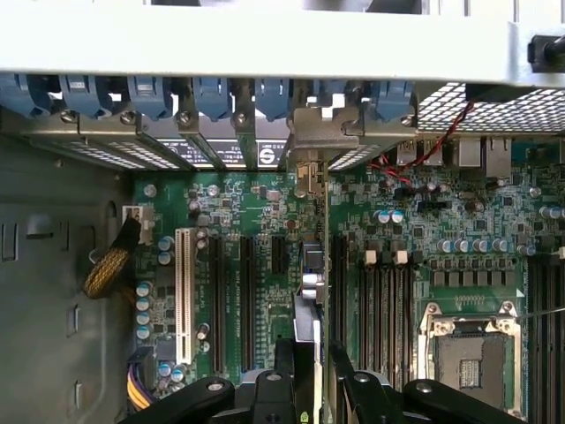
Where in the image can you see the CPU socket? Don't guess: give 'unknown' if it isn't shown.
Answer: (x=468, y=350)
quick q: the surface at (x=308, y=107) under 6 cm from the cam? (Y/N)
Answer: N.
